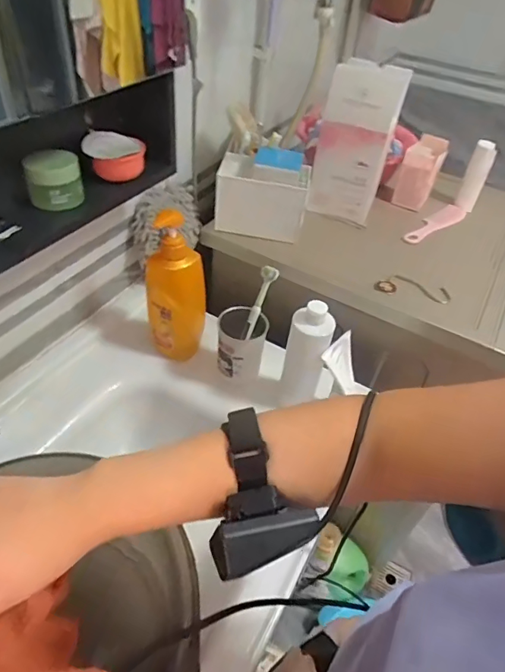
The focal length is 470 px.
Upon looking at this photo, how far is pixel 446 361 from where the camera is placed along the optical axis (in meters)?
0.79

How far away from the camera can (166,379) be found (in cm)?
78.7

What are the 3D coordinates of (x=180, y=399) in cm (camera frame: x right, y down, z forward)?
(-12.1, 10.7, 78.2)

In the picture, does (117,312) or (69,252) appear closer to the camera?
(69,252)

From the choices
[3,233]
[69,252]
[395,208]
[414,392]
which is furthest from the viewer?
[395,208]

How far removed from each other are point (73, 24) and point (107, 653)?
2.56 m

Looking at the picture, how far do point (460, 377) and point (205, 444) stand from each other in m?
0.60

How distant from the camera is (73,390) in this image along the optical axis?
74.7 centimetres

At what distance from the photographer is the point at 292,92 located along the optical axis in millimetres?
1036

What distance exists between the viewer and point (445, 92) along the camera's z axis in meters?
1.64

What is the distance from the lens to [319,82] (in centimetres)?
101.3

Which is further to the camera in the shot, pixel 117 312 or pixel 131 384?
pixel 117 312

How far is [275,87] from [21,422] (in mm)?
852

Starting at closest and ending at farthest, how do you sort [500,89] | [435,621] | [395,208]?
1. [435,621]
2. [395,208]
3. [500,89]

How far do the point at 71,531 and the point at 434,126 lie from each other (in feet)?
6.37

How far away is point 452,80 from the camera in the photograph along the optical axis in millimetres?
1595

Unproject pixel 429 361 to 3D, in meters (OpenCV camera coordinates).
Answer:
(0.300, 0.044, 0.797)

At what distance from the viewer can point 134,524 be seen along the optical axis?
0.30 metres

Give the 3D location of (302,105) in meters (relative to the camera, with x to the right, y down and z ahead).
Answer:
(0.115, -0.532, 1.086)

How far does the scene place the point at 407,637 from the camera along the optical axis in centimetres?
31.2

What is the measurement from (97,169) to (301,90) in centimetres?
60.8

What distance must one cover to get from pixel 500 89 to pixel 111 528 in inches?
68.50

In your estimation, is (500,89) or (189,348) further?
(500,89)
